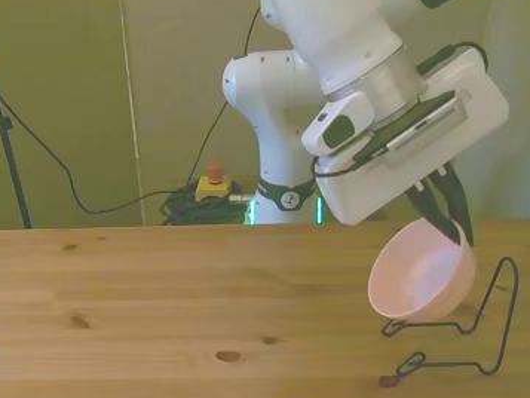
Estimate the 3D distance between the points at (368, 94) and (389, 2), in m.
0.106
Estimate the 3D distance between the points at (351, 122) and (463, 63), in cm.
12.5
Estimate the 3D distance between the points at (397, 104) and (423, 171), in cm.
8.2
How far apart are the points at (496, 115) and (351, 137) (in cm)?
15.0
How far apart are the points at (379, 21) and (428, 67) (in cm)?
7.7
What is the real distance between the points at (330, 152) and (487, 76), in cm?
16.9
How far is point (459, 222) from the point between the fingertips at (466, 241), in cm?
3.0
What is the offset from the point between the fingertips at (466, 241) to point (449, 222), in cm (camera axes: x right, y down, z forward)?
-2.7, -1.9, -1.8
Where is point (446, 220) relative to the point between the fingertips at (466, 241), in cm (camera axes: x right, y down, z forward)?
-3.0, -2.1, -1.9
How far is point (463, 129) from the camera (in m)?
0.582
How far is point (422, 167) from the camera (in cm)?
59.0
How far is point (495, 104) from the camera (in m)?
0.576
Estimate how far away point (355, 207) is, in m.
0.598
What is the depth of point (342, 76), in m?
0.550
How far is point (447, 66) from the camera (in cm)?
57.8
